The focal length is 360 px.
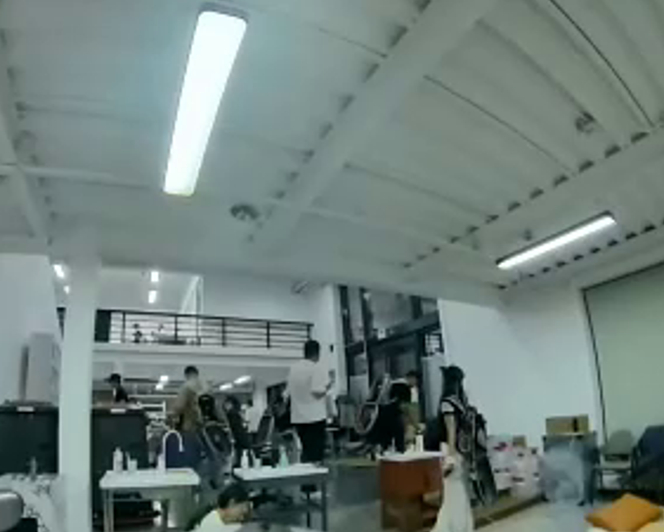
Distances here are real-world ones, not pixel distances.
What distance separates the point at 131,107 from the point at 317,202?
158.6 cm

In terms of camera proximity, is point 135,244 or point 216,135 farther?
point 135,244

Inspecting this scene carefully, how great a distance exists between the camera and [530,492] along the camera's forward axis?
3508mm

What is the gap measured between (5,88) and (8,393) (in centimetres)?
275.0

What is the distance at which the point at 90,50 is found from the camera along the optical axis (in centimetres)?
145.9

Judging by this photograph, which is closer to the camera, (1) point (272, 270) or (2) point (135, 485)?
(2) point (135, 485)

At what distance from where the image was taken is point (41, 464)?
6.113ft

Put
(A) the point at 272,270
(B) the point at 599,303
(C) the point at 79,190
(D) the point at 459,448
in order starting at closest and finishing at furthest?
(C) the point at 79,190, (D) the point at 459,448, (A) the point at 272,270, (B) the point at 599,303

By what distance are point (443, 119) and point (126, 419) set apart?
321.3 centimetres

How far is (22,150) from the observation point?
1.74 metres

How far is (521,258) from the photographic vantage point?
3.41 metres

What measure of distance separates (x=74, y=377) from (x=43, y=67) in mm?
2069

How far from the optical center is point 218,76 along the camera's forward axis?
1421 mm

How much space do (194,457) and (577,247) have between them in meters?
4.81

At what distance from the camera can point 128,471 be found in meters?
2.12

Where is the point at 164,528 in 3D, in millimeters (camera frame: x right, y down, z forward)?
(-1281, 2011, 2075)

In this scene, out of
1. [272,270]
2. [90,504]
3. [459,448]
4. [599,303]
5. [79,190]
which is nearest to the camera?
[90,504]

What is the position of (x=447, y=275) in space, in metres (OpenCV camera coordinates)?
(1.506, 0.091, 4.677)

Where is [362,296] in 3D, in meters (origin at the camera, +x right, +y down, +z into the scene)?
(0.485, 0.470, 5.635)

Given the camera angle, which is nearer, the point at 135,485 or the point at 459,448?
the point at 135,485

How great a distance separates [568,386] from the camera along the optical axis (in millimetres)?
4176

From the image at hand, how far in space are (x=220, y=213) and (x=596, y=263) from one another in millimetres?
4505

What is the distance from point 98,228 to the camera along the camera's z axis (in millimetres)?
2733
